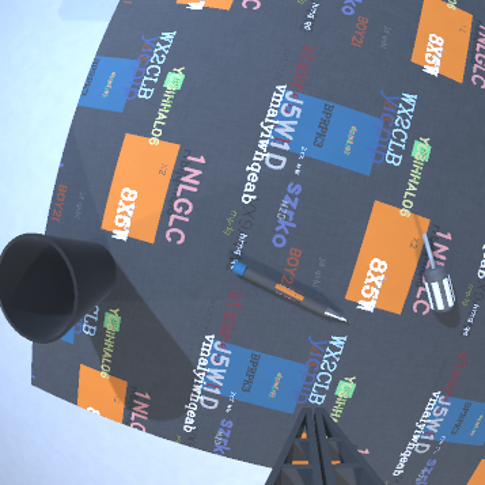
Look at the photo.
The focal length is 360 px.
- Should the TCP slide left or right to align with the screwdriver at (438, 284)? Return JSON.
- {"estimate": "right"}
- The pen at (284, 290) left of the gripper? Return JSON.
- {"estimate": true}
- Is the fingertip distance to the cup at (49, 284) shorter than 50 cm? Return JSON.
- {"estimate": true}
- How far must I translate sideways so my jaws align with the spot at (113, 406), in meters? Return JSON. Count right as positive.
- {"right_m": -0.190}
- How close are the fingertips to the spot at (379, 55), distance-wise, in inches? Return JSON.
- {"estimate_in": 12.2}
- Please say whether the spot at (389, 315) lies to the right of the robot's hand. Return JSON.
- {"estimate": true}
